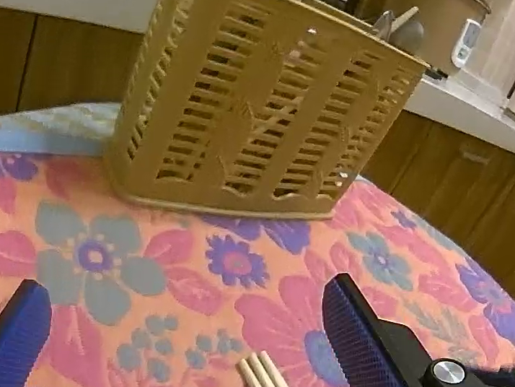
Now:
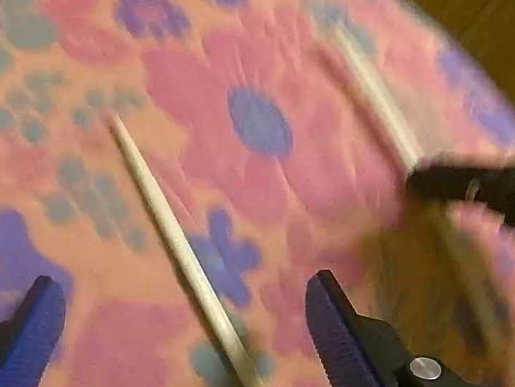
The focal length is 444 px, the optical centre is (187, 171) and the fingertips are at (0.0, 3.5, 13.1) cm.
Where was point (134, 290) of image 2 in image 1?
out of view
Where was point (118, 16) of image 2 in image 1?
[212, 265]
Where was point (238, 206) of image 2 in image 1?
out of view
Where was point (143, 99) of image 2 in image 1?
[241, 343]
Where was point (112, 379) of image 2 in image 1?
out of view
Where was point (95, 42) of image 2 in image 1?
[197, 289]
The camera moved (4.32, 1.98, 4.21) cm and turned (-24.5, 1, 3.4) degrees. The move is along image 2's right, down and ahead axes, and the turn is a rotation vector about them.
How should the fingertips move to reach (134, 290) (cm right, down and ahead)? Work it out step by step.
Same point in image 1: out of view, so can't triangulate
Depth by eye ≈ 13.4 cm
Right of the camera = (x − centre x) × depth / focal length = (134 − 187) × 13.4 / 444 = -1.6 cm
Down from the camera = (y − centre y) × depth / focal length = (290 − 171) × 13.4 / 444 = 3.6 cm
From the fingertips = (right, down, depth) − fingertips = (-1.6, 3.6, 13.4) − (0.0, 3.5, 13.1) = (-1.6, 0.1, 0.3) cm
Would the fingertips close on that exact spot? yes
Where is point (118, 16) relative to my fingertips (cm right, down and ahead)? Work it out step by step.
Same point in image 1: (212, 265)
Lens distortion: small
Corrected for the turn = (212, 265) rotated by (24.5, -1, -3.4) degrees = (204, 71)
Disparity in x = 204 − 118 = 86 px
Pixels from centre = 204 − 187 = 17 px
Depth = (focal length × move right − pixels from centre × move ahead) / disparity = (444 × 4.32 − 17 × 4.21) / 86 = (1918.08 − 71.57) / 86 = 1846.51 / 86 = 21.5 cm
Right of the camera ≈ -3.5 cm
Down from the camera ≈ -7.9 cm
From the fingertips = (right, down, depth) − fingertips = (-3.5, -7.9, 21.5) − (0.0, 3.5, 13.1) = (-3.5, -11.4, 8.4) cm
Would the fingertips close on that exact spot? no
